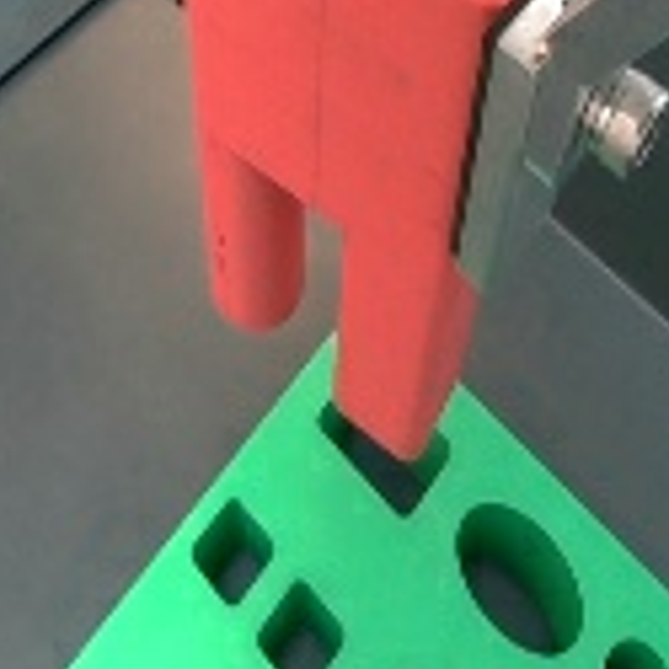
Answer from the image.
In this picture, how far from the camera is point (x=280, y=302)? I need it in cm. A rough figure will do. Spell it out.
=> nineteen centimetres
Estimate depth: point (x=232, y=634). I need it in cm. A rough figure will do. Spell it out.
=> thirty-five centimetres
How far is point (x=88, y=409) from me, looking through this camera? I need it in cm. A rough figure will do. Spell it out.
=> forty-four centimetres
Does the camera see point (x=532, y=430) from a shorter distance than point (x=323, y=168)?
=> no
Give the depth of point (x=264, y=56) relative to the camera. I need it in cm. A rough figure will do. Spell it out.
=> thirteen centimetres
